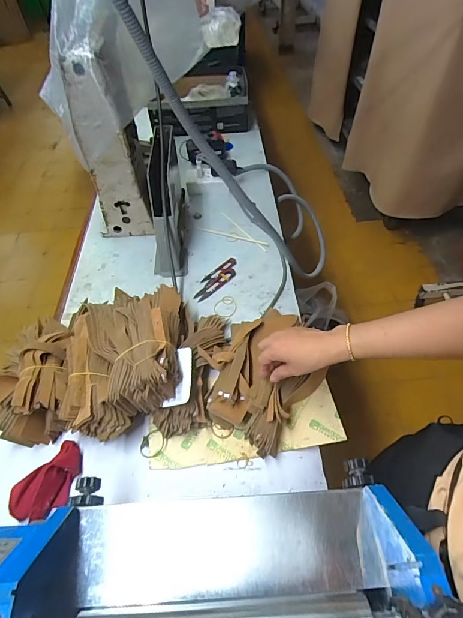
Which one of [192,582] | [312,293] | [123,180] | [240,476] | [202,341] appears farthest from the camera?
[312,293]

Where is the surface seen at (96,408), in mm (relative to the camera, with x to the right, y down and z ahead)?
(-204, 151, 538)

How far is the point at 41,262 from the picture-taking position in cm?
191.0

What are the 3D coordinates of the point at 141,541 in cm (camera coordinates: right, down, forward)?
(-9.8, 25.5, 39.0)

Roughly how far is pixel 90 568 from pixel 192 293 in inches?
20.19

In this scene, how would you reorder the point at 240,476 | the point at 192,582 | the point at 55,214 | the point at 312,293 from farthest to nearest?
the point at 55,214 > the point at 312,293 > the point at 240,476 > the point at 192,582

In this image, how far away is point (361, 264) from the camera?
1773mm

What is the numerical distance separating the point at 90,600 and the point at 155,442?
0.235 m

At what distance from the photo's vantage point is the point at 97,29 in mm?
613

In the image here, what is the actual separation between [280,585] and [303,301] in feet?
3.639

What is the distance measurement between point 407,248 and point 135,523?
1.899 m

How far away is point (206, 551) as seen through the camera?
0.380 metres

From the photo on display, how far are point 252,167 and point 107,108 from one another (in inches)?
18.24

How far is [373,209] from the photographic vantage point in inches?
80.86

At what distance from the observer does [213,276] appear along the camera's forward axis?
806 mm

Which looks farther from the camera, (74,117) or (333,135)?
(333,135)

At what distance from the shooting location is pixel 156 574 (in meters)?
0.370

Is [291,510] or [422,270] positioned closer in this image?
[291,510]

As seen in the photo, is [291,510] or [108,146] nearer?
[291,510]

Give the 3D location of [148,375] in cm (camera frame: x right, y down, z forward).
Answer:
(-12.1, 9.7, 51.8)

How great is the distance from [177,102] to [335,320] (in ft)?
3.524

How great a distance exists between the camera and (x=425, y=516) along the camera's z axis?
1.178 ft

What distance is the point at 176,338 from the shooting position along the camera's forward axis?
62.2cm
